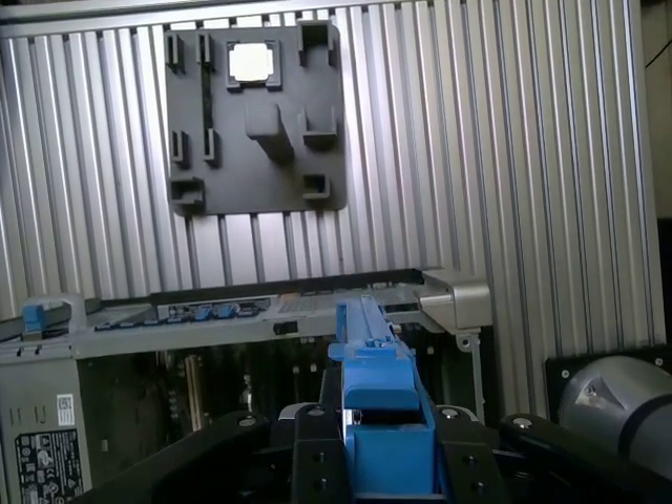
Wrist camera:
Operator: Let me check the distance from the spot at (596, 175) to the spot at (398, 452). In inches, please. Format: JSON
Robot: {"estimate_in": 21.1}
Operator: Depth to the spot at (83, 362), please. In inches, please. Format: JSON
Robot: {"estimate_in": 13.6}
Operator: How far from the camera would you say the spot at (29, 239) is (inches)? Format: JSON
Robot: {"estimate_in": 19.3}
Operator: At what distance from the camera does the spot at (208, 354) appear (inches)? Format: JSON
Robot: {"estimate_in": 19.1}
Operator: Identify whichever of the spot at (398, 452) and the spot at (320, 32) lies farther from the camera. Format: JSON
Robot: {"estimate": "spot at (320, 32)"}
